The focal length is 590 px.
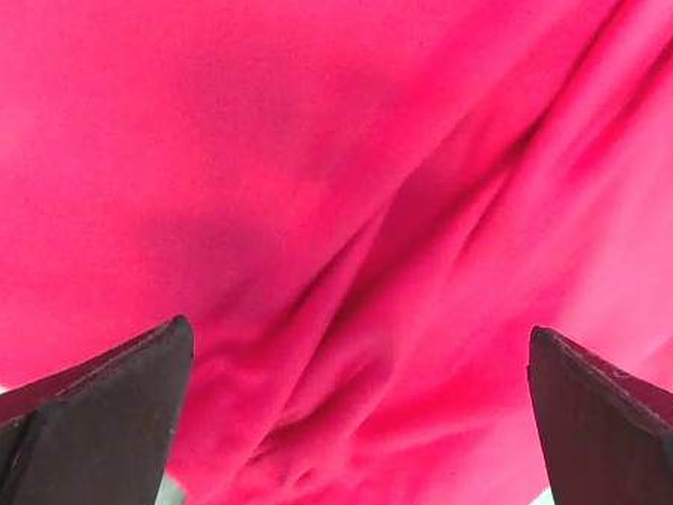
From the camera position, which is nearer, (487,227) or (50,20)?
(50,20)

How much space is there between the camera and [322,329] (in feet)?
0.697

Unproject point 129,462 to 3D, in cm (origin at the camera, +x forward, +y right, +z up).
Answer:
(11.6, -4.0, -4.1)

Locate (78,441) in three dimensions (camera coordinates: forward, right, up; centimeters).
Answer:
(9.8, -4.2, -3.1)

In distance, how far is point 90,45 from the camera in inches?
6.31

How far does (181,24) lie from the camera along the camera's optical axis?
0.162m

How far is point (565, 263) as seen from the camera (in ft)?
0.818

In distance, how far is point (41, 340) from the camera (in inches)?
7.44

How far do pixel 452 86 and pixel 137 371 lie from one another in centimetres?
13.2

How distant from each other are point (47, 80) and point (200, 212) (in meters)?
0.054

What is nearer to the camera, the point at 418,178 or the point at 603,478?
the point at 603,478

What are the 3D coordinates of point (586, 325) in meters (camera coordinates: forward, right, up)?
(0.269, 0.119, -0.035)

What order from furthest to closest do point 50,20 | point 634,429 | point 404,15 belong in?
point 404,15, point 50,20, point 634,429

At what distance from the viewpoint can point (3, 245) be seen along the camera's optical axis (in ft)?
0.571

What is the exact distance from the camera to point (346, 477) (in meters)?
0.251

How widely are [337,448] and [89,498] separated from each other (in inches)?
5.86

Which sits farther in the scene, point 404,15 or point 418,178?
point 418,178

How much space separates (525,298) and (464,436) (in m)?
0.071

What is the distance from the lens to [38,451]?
8.7 cm

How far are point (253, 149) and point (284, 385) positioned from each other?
0.086 metres

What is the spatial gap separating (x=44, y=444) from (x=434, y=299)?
0.164 metres

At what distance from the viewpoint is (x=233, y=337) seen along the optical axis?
21.0 centimetres

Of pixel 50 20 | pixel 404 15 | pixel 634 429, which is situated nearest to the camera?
pixel 634 429
